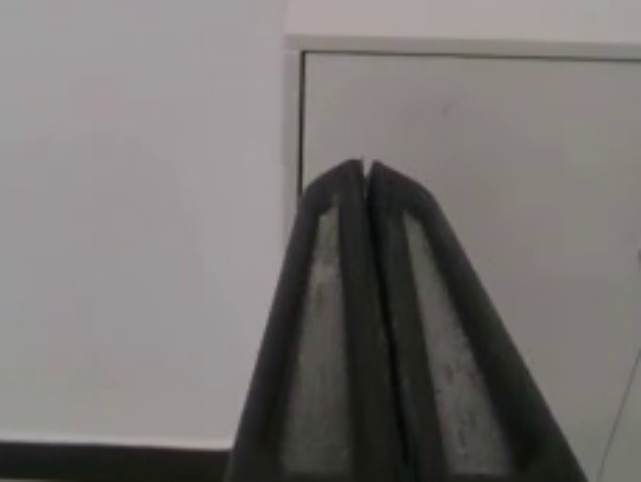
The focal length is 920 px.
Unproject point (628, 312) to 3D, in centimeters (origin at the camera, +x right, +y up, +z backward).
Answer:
(19.9, -4.6, -60.7)

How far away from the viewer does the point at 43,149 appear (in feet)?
2.768

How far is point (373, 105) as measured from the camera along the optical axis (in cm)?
49.9

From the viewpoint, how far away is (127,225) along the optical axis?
0.897m

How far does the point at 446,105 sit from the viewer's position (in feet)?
1.647

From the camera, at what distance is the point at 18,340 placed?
0.995 metres

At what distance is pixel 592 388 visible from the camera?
2.141 ft

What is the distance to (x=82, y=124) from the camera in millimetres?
826

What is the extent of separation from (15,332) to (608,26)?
2.370 ft

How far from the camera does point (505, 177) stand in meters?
0.533

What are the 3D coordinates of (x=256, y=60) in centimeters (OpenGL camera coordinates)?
(-5.6, 15.4, -78.6)

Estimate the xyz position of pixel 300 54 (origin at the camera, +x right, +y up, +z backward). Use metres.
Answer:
(-0.011, 0.097, -0.481)

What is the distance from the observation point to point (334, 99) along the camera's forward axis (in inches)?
19.51
